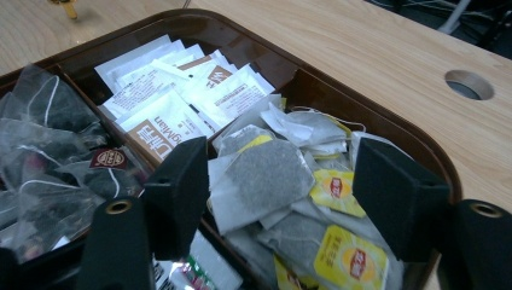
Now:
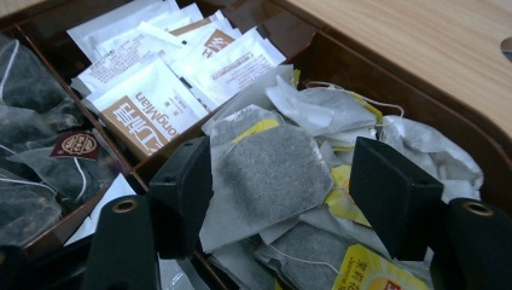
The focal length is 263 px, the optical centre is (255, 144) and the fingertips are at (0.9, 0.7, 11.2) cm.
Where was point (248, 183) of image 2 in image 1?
[251, 181]
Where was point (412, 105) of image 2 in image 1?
[373, 124]
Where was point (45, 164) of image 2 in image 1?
[85, 174]
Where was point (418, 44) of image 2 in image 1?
[381, 75]
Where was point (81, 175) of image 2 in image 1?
[114, 182]
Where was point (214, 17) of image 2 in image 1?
[213, 55]
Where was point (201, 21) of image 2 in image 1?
[202, 58]
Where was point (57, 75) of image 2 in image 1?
[91, 103]
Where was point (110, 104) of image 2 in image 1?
[134, 126]
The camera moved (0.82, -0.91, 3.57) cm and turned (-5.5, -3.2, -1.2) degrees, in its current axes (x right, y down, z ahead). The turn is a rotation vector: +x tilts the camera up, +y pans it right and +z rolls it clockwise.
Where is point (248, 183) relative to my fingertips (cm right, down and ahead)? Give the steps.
Same point in image 1: (251, 181)
Lens distortion: small
Corrected for the turn = (251, 181) rotated by (5.5, 3.2, 1.2) degrees = (265, 156)
Disparity in y = 156 − 183 = -27 px
Pixels from centre = 156 − 144 = 12 px
Depth = (focal length × move down − pixels from centre × move ahead) ÷ disparity = (263 × (-0.91) − 12 × 3.57) ÷ (-27) = (-239.33 − 42.84) ÷ (-27) = -282.17 ÷ (-27) = 10.5 cm
Right of the camera = (x − centre x) × depth ÷ focal length = (248 − 255) × 10.5 ÷ 263 = -0.3 cm
Down from the camera = (y − centre y) × depth ÷ focal length = (183 − 144) × 10.5 ÷ 263 = 1.6 cm
Offset = (right, down, depth) − fingertips = (-0.3, 1.6, 10.5) − (0.9, 0.7, 11.2) = (-1.2, 0.9, -0.7) cm
Between the fingers? yes
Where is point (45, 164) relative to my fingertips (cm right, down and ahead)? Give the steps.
Same point in image 1: (85, 174)
Lens distortion: small
Corrected for the turn = (85, 174) rotated by (5.5, 3.2, 1.2) degrees = (106, 145)
Disparity in x = 106 − 45 = 61 px
Pixels from centre = 106 − 255 = -149 px
Depth = (focal length × move right − pixels from centre × move ahead) ÷ disparity = (263 × 0.82 − (-149) × 3.57) ÷ 61 = (215.66 − (-531.93)) ÷ 61 = 747.59 ÷ 61 = 12.3 cm
Right of the camera = (x − centre x) × depth ÷ focal length = (45 − 255) × 12.3 ÷ 263 = -9.8 cm
Down from the camera = (y − centre y) × depth ÷ focal length = (164 − 144) × 12.3 ÷ 263 = 0.9 cm
Offset = (right, down, depth) − fingertips = (-9.8, 0.9, 12.3) − (0.9, 0.7, 11.2) = (-10.7, 0.2, 1.1) cm
Between the fingers? no
